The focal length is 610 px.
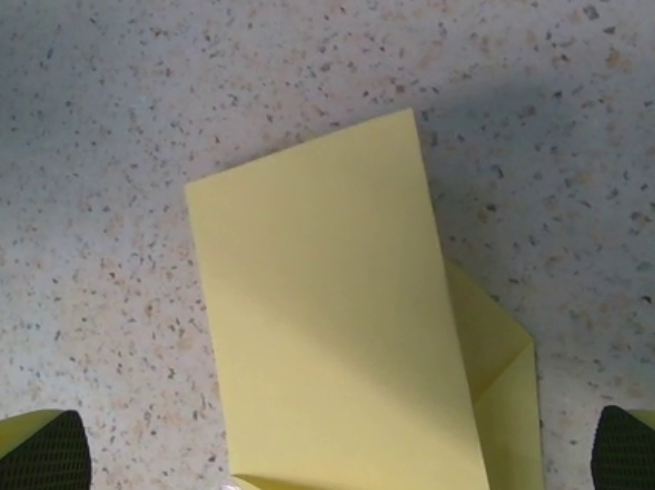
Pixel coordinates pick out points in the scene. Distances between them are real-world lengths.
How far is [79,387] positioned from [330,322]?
0.403 ft

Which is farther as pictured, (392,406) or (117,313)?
(117,313)

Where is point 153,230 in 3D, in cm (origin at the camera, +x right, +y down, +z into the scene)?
(-6.5, -0.6, 22.7)

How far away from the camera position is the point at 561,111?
168 mm

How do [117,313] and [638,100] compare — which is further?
[117,313]

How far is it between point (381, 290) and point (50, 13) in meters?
0.218

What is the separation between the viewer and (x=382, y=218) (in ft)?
0.476

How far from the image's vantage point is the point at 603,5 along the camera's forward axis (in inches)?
6.54

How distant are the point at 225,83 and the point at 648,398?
0.551 feet

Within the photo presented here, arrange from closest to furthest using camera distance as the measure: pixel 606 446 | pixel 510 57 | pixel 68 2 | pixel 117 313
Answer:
pixel 606 446 < pixel 510 57 < pixel 117 313 < pixel 68 2

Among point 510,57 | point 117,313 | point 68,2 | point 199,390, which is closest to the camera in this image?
point 510,57

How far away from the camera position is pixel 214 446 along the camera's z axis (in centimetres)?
20.3

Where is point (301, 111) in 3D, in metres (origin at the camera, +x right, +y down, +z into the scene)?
(-0.009, -0.046, 0.205)

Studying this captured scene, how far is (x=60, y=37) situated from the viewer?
10.39 inches

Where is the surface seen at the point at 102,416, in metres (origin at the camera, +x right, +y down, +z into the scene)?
(-0.083, 0.063, 0.226)

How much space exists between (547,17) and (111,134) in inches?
6.63

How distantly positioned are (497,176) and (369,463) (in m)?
0.087

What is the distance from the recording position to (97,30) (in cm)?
25.4

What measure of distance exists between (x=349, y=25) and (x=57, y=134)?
0.451ft

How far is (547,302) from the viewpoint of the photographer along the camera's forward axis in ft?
0.537

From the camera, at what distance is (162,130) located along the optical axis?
23.1cm

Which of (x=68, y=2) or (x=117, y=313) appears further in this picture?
(x=68, y=2)

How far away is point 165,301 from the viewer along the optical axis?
220mm
